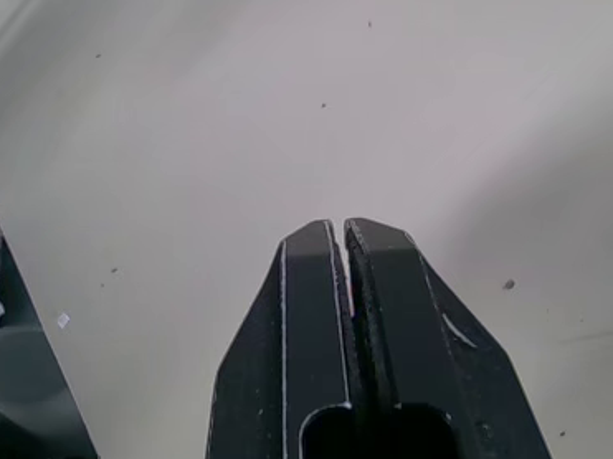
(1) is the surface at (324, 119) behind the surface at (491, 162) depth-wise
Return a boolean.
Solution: true
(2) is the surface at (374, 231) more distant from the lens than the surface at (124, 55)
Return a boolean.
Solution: false
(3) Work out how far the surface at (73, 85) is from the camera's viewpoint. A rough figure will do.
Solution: 11 in
